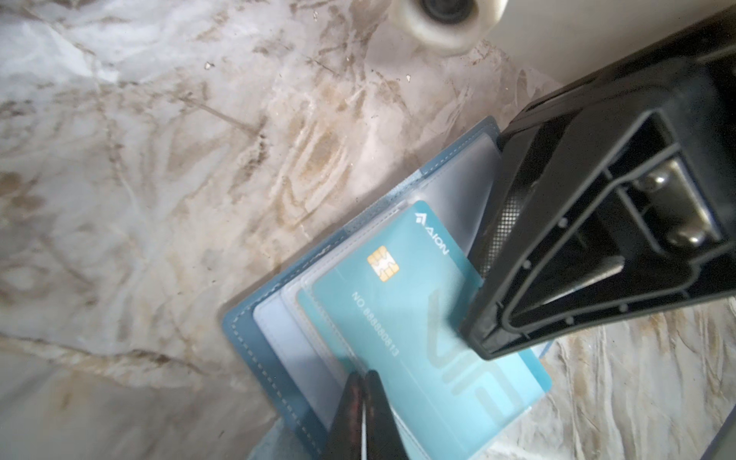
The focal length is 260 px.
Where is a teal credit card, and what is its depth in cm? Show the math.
Pixel: (381, 305)
Edge pixels: (356, 246), (494, 435)
Size in pixels = √((494 - 356)² + (435 - 246)²) = 234 px
Real size ≈ 8.1 cm
Distance = focal length × real size / size in pixels = 260 × 8.1 / 234 = 9.0 cm
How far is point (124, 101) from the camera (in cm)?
10.3
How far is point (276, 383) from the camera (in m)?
0.093
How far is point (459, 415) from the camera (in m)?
0.093
